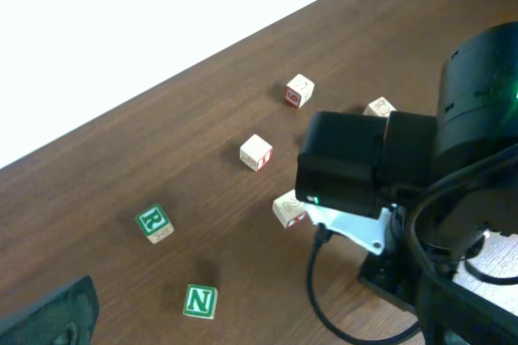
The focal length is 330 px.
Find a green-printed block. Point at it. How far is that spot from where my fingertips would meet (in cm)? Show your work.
Where the fingertips would meet: at (255, 291), depth ≈ 9.5 cm
Green-printed block: at (201, 301), depth ≈ 33.5 cm
Forward = object depth − fingertip depth = 33.5 − 9.5 = 24.0 cm
Right of the fingertips ≈ -5.9 cm
Down from the fingertips ≈ 9.6 cm
Distance = √(forward² + right² + down²) = √(24.0² + (-5.9)² + 9.6²) = 26.5 cm
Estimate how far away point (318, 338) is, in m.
0.351
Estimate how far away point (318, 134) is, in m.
0.210
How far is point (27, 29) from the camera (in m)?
0.330
